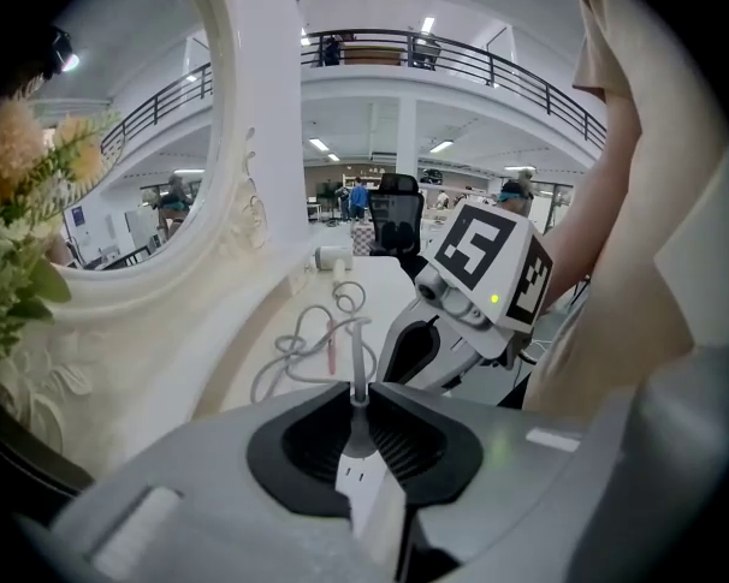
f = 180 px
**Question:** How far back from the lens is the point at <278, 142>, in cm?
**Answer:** Depth: 50.4cm.

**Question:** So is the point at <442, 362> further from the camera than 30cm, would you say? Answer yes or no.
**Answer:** no

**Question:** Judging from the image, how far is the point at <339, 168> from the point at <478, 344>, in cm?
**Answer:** They're about 563.8cm apart.

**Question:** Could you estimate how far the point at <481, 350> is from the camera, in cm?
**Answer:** 11.7cm, roughly.

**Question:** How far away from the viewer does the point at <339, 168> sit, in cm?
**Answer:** 449.7cm, roughly.

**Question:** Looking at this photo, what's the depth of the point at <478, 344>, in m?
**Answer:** Maybe 0.121m.

